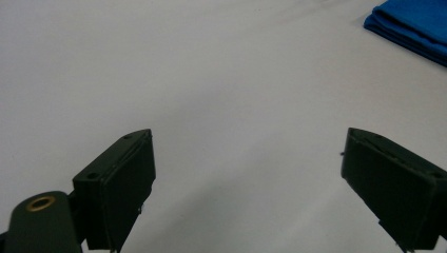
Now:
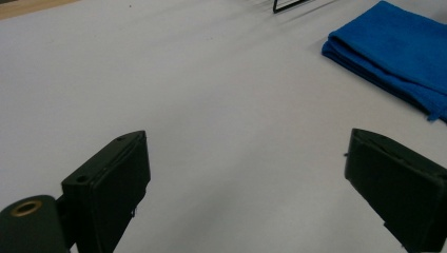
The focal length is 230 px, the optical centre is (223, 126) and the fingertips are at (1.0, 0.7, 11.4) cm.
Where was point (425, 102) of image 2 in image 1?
out of view
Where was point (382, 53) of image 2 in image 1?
[426, 25]
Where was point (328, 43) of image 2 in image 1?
[371, 16]
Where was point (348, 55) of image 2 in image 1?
[393, 27]
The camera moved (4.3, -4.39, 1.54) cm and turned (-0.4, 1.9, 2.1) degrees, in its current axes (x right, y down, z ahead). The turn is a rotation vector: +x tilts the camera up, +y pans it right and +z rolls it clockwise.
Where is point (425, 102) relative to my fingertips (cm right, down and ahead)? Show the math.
Match in image 1: out of view, so can't triangulate
Depth by eye ~ 21.0 cm
Right of the camera ~ 18.7 cm
Down from the camera ~ -2.2 cm
Offset = (right, down, depth) - fingertips = (18.7, -2.2, 21.0) - (1.0, 0.7, 11.4) = (17.7, -2.9, 9.6) cm
Between the fingers? no
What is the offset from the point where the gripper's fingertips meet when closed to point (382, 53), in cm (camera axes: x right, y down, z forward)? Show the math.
Match in image 1: (426, 25)
Lens distortion: small
With the camera's turn undone = (426, 25) rotated by (0.4, -1.9, -2.1) degrees = (410, 19)
Parallax in y = 19 - 53 = -34 px
Pixels from centre = 19 - 126 = -107 px
Depth = (focal length * move down - pixels from centre * move ahead) / parallax = (230 * (-4.39) - (-107) * 1.54) / (-34) = (-1009.7 - (-164.78)) / (-34) = -844.92 / (-34) = 24.9 cm
Right of the camera ~ 17.4 cm
Down from the camera ~ -8.1 cm
Offset = (right, down, depth) - fingertips = (17.4, -8.1, 24.9) - (1.0, 0.7, 11.4) = (16.4, -8.8, 13.5) cm
Between the fingers? no
